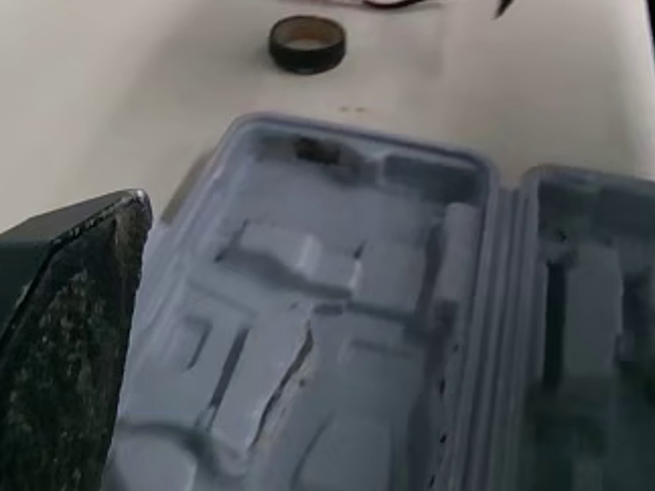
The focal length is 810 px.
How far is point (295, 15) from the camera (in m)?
0.463
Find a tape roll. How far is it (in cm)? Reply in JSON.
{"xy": [309, 43], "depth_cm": 41.7}
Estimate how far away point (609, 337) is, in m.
0.273
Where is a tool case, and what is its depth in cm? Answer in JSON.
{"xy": [426, 388], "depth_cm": 25.6}
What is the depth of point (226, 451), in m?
0.239
